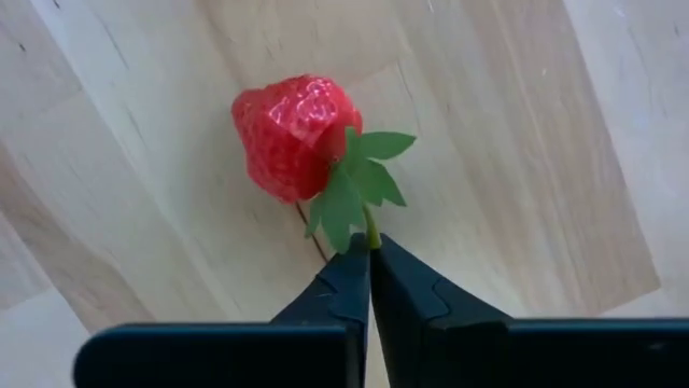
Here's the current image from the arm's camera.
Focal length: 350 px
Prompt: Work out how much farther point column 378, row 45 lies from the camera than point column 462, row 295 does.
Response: 0.033 m

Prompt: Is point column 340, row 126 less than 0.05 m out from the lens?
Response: No

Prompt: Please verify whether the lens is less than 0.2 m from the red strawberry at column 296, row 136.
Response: Yes

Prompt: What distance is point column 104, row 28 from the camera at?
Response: 0.098 m

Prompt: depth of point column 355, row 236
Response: 0.103 m

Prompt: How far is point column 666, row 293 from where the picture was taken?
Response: 0.115 m

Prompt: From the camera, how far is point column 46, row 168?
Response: 0.105 m

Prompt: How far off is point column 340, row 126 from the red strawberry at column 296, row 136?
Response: 0.012 m

